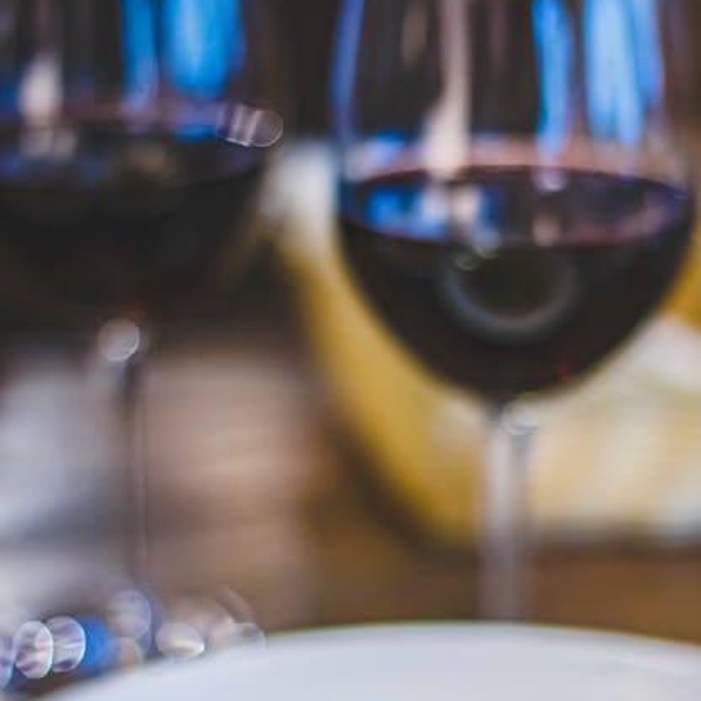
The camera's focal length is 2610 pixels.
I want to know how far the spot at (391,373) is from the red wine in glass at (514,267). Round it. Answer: 0.29m.
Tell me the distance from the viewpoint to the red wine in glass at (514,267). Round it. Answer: 0.75m.
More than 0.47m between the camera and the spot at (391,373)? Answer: Yes.
